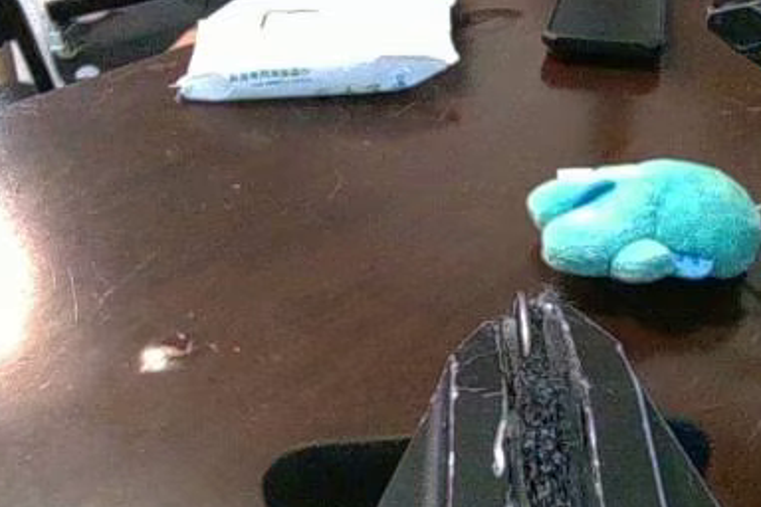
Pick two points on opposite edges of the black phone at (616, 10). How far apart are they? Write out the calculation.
Physical size ≈ 7.3 cm
Edges: (553, 8), (666, 13)
Size in the image = √((666 - 553)² + (13 - 8)²) = 113 px
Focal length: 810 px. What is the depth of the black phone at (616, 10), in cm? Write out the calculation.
Depth = focal length × physical size / size in the image = 810 × 7.3 / 113 = 52.3 cm
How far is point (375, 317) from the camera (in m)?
0.34
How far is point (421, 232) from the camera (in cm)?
38.1
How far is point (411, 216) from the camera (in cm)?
39.2
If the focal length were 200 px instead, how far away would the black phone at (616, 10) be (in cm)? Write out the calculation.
Depth = focal length × physical size / size in the image = 200 × 7.3 / 113 = 12.9 cm
